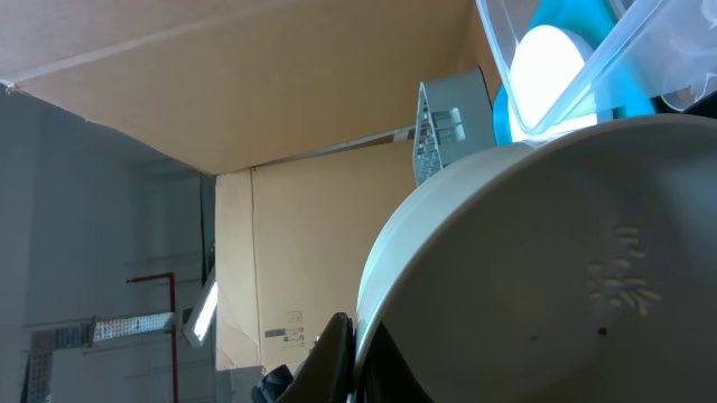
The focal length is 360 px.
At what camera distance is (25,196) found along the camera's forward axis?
211.3cm

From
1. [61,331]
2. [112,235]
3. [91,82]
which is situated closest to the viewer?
[91,82]

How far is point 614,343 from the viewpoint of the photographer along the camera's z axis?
13.6 cm

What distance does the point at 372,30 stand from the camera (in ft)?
2.062

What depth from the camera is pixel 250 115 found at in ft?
2.683

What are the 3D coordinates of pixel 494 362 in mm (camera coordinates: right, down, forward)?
(55, 64, 143)

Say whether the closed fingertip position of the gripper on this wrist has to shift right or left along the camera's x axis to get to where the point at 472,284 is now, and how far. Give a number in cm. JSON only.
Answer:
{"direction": "right", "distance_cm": 4.2}

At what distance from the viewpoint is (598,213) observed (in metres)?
0.124

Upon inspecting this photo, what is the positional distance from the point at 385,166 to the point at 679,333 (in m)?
1.145

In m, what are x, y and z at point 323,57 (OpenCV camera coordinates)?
(-0.060, -0.264, 0.674)

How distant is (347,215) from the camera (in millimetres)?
1224

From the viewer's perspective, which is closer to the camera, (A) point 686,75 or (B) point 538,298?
(B) point 538,298

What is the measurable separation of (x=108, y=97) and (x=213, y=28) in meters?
0.261

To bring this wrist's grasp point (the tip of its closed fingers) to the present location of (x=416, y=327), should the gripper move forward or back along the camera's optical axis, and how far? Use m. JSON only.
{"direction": "forward", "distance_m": 0.034}

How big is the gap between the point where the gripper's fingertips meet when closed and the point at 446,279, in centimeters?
4.6

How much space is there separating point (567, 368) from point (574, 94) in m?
0.127

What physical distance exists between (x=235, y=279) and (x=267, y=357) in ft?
0.863

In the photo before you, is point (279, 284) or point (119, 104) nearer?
point (119, 104)

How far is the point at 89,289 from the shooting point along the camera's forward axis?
2318 millimetres

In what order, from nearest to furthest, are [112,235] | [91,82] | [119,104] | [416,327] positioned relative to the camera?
[416,327] → [91,82] → [119,104] → [112,235]

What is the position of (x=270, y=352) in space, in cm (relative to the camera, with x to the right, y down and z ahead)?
(-26.4, 47.2, 112.3)

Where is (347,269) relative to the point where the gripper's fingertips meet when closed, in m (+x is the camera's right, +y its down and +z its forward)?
(-0.025, 0.191, 1.092)

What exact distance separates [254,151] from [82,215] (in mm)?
2055

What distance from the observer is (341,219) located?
122.1 centimetres

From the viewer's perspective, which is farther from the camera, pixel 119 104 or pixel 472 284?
pixel 119 104

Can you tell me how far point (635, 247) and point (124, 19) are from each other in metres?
0.621

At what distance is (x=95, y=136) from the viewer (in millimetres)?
2534
